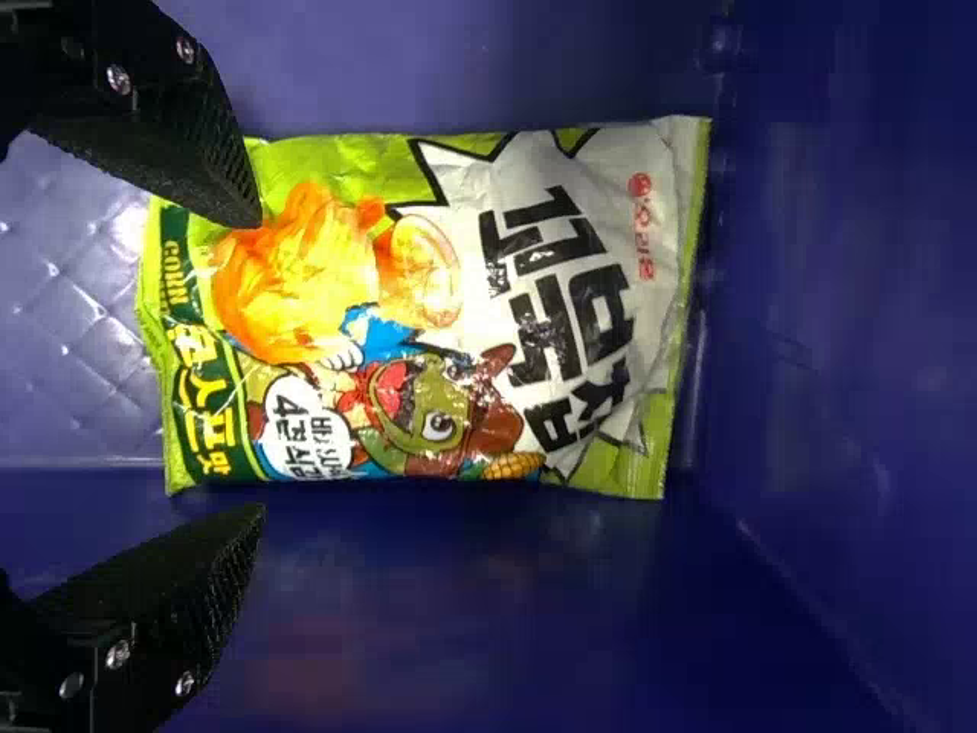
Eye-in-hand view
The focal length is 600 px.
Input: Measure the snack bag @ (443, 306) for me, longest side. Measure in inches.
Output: 9.0 in
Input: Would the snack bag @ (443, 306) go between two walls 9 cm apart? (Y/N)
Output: N
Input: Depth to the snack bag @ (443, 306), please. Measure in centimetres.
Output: 23.0 cm
